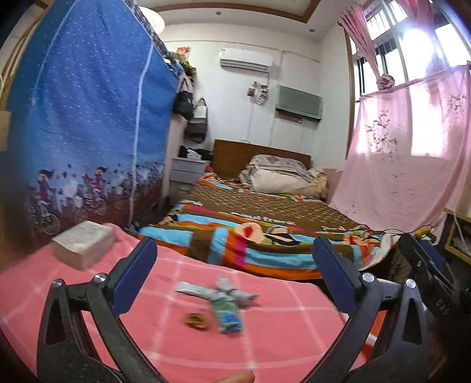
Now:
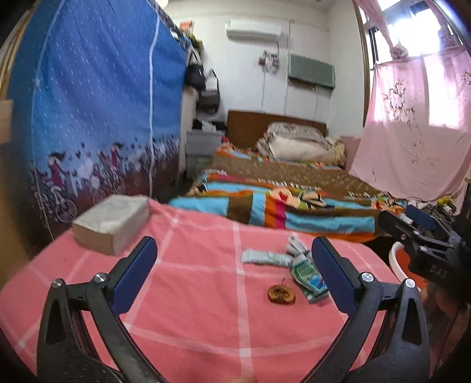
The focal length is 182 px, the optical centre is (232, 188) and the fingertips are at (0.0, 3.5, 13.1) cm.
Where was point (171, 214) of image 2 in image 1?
[130, 243]
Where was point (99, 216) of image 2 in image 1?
[72, 238]
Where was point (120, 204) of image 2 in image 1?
[90, 229]
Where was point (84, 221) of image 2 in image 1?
[60, 240]
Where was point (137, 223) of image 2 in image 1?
[101, 247]
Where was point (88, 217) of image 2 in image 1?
[63, 237]
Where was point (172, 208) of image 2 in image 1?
[135, 237]
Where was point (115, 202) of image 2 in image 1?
[86, 227]
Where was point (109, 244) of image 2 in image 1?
[79, 261]
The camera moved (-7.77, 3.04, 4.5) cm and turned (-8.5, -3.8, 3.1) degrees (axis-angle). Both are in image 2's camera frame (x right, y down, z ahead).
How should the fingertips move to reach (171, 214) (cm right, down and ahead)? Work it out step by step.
Same point in image 1: (130, 243)
Lens distortion: too large to triangulate
Depth by eye ≈ 30.0 cm
Right of the camera ≈ -10.6 cm
Down from the camera ≈ 4.6 cm
Offset = (right, down, depth) - fingertips = (-10.6, 4.6, 30.0) - (0.0, 3.5, 13.1) = (-10.6, 1.1, 16.9) cm
Between the fingers? no
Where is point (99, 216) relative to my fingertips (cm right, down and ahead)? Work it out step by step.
Same point in image 1: (72, 238)
Lens distortion: too large to triangulate
Depth by eye ≈ 21.7 cm
Right of the camera ≈ -20.0 cm
Down from the camera ≈ 4.3 cm
Offset = (right, down, depth) - fingertips = (-20.0, 4.3, 21.7) - (0.0, 3.5, 13.1) = (-20.0, 0.8, 8.6) cm
Between the fingers? no
